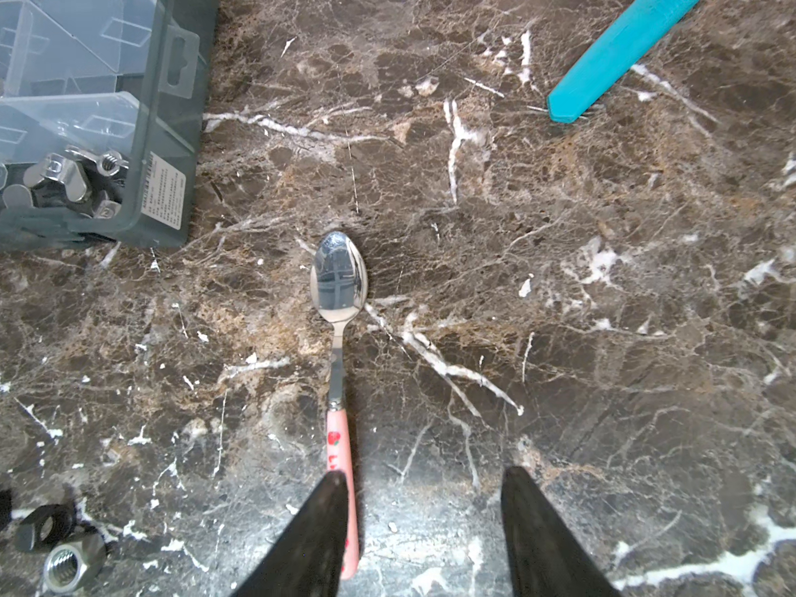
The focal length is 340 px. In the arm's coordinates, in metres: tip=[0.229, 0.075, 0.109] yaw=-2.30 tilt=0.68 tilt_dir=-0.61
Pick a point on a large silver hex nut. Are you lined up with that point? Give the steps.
Large silver hex nut: at (76, 558)
Going straight down, the gripper lands at: (440, 426)
Error right in the picture ≈ -0.209 m
Error up in the picture ≈ -0.068 m
Picture right, in the arm's axes = (cos(yaw), sin(yaw)) = (cos(-2.30), sin(-2.30)) = (-0.666, -0.746)
Picture up, in the arm's axes = (-sin(yaw), cos(yaw)) = (0.746, -0.666)
Move = error right * picture right + error up * picture up = -0.209 * (-0.666, -0.746) + (-0.068) * (0.746, -0.666) = (0.088, 0.201) m
Goal = tip + move = (0.229, 0.075) + (0.088, 0.201) = (0.317, 0.276) m
Distance to move = sqrt(0.088^2 + 0.201^2) = 0.219 m
Lined up (within 0.02 m)? 0.219 >= 0.02, so no
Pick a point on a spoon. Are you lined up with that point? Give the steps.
Spoon: at (338, 272)
Going straight down, the gripper lands at: (440, 426)
Error right in the picture ≈ -0.056 m
Error up in the picture ≈ 0.082 m
Picture right, in the arm's axes = (cos(yaw), sin(yaw)) = (cos(-2.30), sin(-2.30)) = (-0.666, -0.746)
Picture up, in the arm's axes = (-sin(yaw), cos(yaw)) = (0.746, -0.666)
Move = error right * picture right + error up * picture up = -0.056 * (-0.666, -0.746) + 0.082 * (0.746, -0.666) = (0.098, -0.013) m
Goal = tip + move = (0.229, 0.075) + (0.098, -0.013) = (0.327, 0.062) m
Distance to move = sqrt(0.098^2 + (-0.013)^2) = 0.099 m
Lined up (within 0.02 m)? 0.099 >= 0.02, so no
